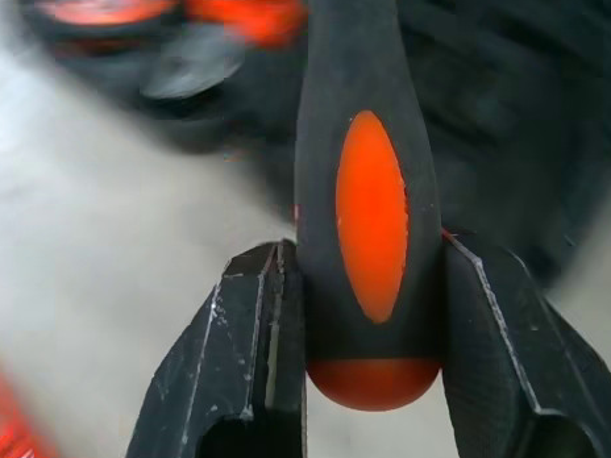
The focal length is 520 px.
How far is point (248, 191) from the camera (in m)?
0.206
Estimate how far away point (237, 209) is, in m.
0.205
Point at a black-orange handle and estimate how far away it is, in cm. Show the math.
Pixel: (368, 211)
Opposite edges: (297, 162), (431, 158)
Size in the image = √((431 − 297)² + (162 − 158)²) = 134 px
True size ≈ 2.2 cm
Distance = focal length × true size ÷ size in the image = 520 × 2.2 ÷ 134 = 8.5 cm
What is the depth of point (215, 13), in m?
0.228
